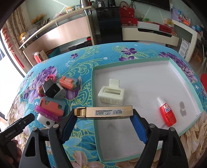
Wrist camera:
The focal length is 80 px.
The cream plastic holder @ 111,95 — how wide is it in reality? Round it. Answer in a sentence.
Answer: The true width of the cream plastic holder @ 111,95 is 5 centimetres.
width check, the gold bar-shaped box @ 103,111 vs 3 centimetres: is it wider
Answer: no
Tell me which of the black cabinet @ 109,24 and the gold bar-shaped box @ 103,111 is more distant from the lens. Answer in a sentence.
Answer: From the camera's viewpoint, the farther of the black cabinet @ 109,24 and the gold bar-shaped box @ 103,111 is the black cabinet.
Which is further into the scene, the orange case @ 68,82 or the red bottle @ 167,115? Answer in a sentence.
Answer: Looking at the orange case @ 68,82 and the red bottle @ 167,115, the one further back is the orange case.
What's the length of the vector from the cream plastic holder @ 111,95 to the gold bar-shaped box @ 103,111? Round it. Answer in a sentence.
Answer: The cream plastic holder @ 111,95 and the gold bar-shaped box @ 103,111 are 6 centimetres apart.
